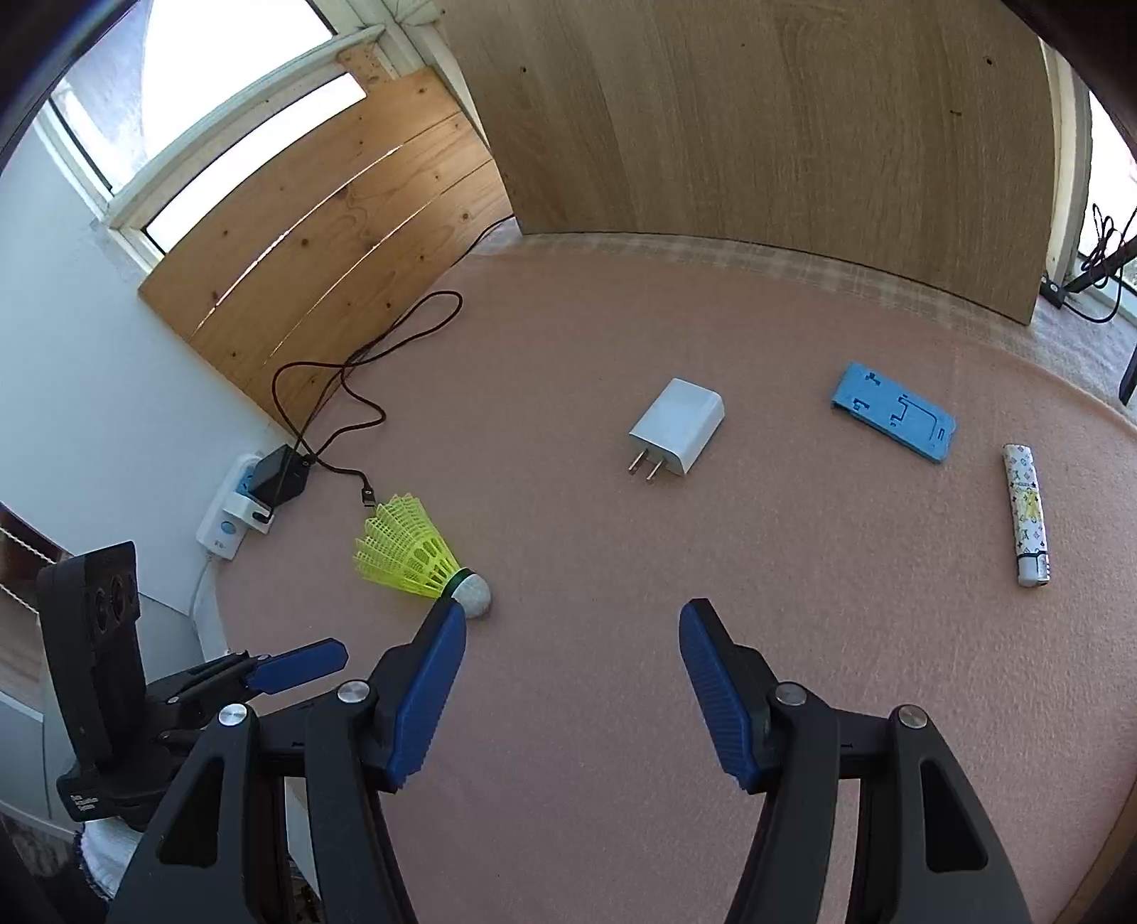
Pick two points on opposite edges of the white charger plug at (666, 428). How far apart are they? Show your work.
Actual size ≈ 3.9 cm
Endpoints: (643, 413), (701, 452)
Apparent size = √((701 - 643)² + (452 - 413)²) = 70 px
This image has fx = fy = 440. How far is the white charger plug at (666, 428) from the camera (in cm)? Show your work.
Distance from the camera = focal length · actual size / apparent size = 440 · 3.9 / 70 = 24.5 cm
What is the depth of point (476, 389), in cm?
34.7
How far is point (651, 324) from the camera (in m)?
0.309
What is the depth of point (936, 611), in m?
0.149
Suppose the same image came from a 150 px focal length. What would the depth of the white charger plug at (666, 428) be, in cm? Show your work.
Distance from the camera = focal length · actual size / apparent size = 150 · 3.9 / 70 = 8.4 cm
